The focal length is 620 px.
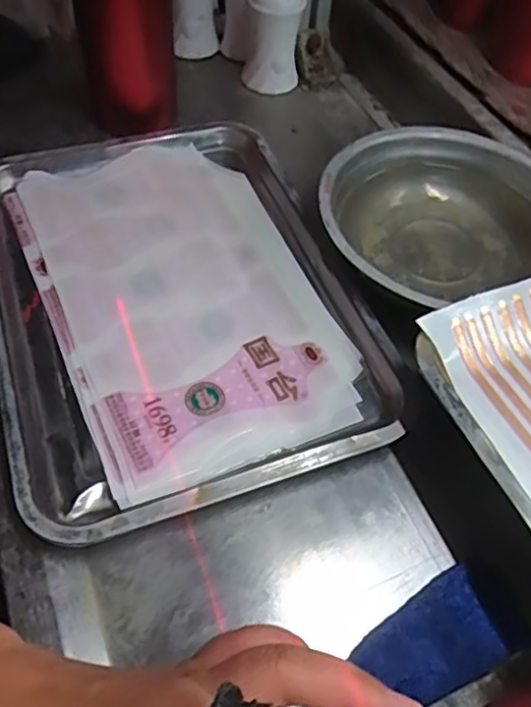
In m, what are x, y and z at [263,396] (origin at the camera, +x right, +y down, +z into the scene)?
(-0.002, 0.029, 0.419)

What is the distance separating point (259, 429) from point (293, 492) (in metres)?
0.045

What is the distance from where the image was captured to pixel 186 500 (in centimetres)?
35.5

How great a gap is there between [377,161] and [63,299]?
11.07 inches

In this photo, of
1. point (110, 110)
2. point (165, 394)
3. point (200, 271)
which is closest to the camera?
point (165, 394)

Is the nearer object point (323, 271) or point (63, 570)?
point (63, 570)

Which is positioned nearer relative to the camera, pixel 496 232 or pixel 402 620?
pixel 402 620

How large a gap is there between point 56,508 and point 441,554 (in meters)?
0.227

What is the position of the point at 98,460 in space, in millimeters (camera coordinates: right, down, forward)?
(-101, 64, 376)

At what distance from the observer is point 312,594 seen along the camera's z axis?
35.4cm

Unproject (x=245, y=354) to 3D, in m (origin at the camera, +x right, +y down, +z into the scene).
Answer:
(-0.014, 0.001, 0.435)

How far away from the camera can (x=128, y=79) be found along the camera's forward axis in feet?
1.985

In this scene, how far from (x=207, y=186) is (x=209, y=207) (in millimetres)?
29

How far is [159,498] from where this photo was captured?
14.15 inches

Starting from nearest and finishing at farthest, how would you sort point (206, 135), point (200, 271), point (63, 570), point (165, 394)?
point (63, 570)
point (165, 394)
point (200, 271)
point (206, 135)

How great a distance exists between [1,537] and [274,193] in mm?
339

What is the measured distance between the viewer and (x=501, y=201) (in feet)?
1.682

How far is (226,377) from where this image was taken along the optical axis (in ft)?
1.388

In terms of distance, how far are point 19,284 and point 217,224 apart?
6.37 inches

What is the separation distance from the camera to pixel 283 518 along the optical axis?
1.238 feet

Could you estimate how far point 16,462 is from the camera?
0.361 meters

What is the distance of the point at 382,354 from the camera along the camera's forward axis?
427 millimetres

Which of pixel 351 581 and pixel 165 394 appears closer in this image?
pixel 351 581
